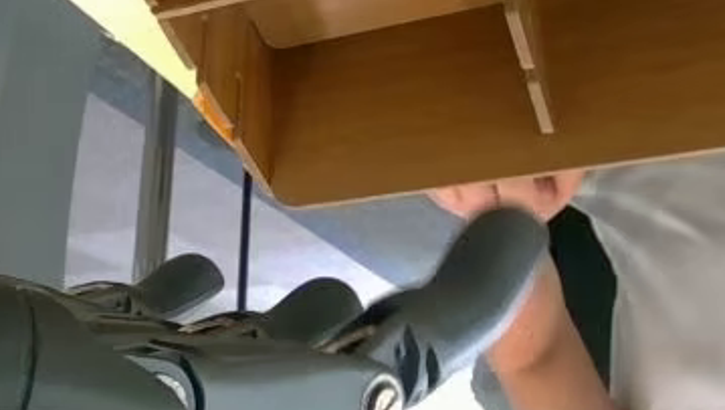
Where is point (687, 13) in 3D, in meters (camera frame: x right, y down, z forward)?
(0.098, -0.059, 0.269)

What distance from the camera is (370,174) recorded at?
28.9 centimetres

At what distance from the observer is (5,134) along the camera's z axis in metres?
1.33

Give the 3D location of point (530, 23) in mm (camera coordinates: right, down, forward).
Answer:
(49, -54, 256)

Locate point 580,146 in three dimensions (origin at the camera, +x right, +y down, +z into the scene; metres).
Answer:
(0.065, -0.018, 0.268)

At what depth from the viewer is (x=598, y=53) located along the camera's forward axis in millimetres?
274

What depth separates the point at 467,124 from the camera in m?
0.28

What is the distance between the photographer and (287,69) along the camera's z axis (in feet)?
1.03

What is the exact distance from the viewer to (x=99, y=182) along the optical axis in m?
2.98

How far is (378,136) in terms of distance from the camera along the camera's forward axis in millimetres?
293

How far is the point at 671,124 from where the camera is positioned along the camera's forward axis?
261 mm

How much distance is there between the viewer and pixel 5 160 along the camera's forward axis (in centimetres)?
132.3
